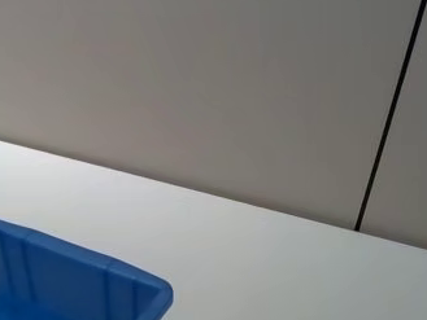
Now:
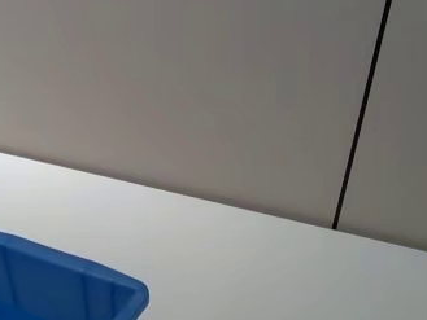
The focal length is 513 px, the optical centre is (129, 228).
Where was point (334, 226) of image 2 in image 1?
[356, 227]
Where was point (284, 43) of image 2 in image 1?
[314, 39]
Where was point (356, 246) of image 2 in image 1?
[381, 249]
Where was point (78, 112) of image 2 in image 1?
[97, 105]
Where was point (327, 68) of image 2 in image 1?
[358, 65]
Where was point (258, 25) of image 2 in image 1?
[288, 19]
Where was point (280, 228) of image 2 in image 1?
[303, 229]
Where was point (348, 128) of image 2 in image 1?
[377, 128]
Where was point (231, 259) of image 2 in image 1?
[253, 259]
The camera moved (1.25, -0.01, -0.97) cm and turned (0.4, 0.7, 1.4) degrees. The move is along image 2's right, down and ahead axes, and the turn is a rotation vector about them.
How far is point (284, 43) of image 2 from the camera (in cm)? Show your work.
Match in image 1: (314, 39)
Lens distortion: small
Without the rotation = (314, 39) rotated by (-0.4, -0.7, -1.4) degrees = (302, 39)
Parallax in x = 302 - 284 = 18 px
Pixels from centre = 302 - 129 = 173 px
Depth = (focal length * move right - pixels from centre * move ahead) / parallax = (513 * 1.25 - 173 * (-0.97)) / 18 = (641.25 - (-167.81)) / 18 = 809.06 / 18 = 44.9 cm
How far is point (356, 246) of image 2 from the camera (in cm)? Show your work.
Match in image 1: (381, 249)
Lens distortion: small
Without the rotation = (381, 249) rotated by (-0.4, -0.7, -1.4) degrees = (374, 246)
Parallax in x = 374 - 356 = 18 px
Pixels from centre = 374 - 129 = 245 px
Depth = (focal length * move right - pixels from centre * move ahead) / parallax = (513 * 1.25 - 245 * (-0.97)) / 18 = (641.25 - (-237.65)) / 18 = 878.9 / 18 = 48.8 cm
